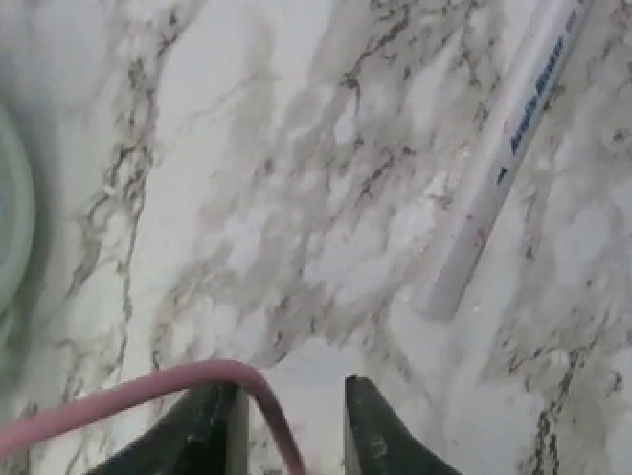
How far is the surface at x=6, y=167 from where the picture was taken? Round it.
0.24 m
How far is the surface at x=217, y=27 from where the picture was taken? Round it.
0.25 m
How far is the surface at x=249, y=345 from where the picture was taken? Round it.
0.23 m
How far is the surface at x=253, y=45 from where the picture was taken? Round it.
0.25 m
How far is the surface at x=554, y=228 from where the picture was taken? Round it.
0.21 m
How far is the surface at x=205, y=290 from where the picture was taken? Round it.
0.24 m
